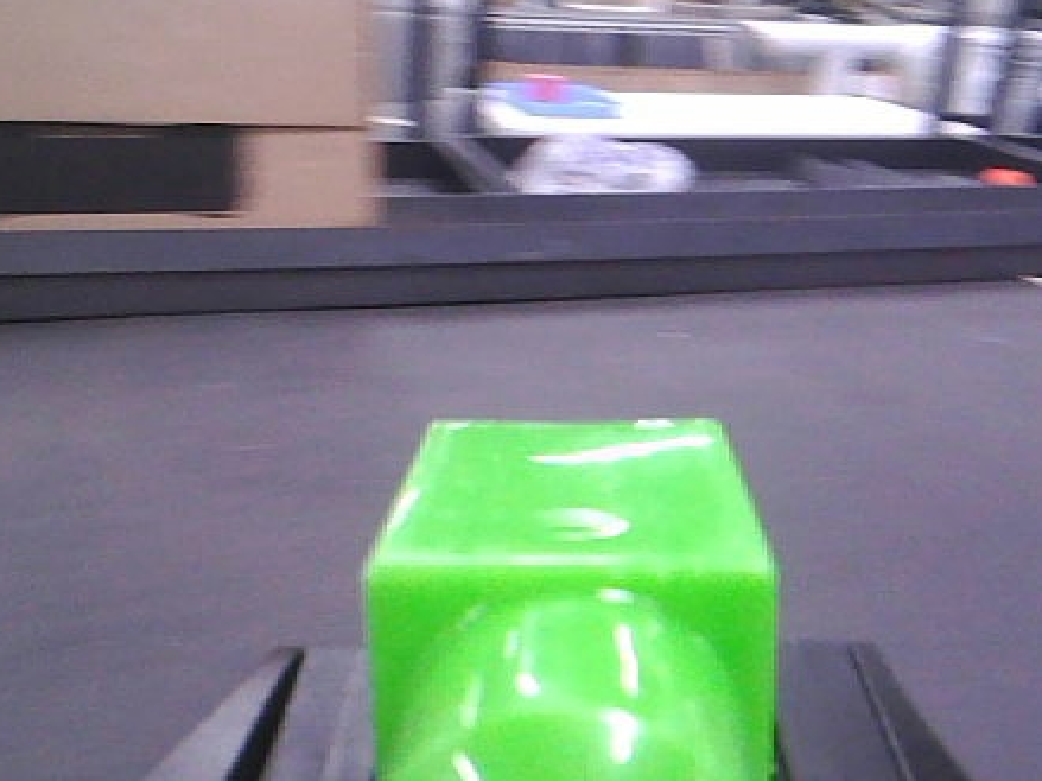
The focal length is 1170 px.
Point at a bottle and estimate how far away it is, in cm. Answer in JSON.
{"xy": [573, 578], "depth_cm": 9.6}
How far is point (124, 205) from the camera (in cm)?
99.1
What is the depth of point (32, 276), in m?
0.973
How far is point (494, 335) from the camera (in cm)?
100.6
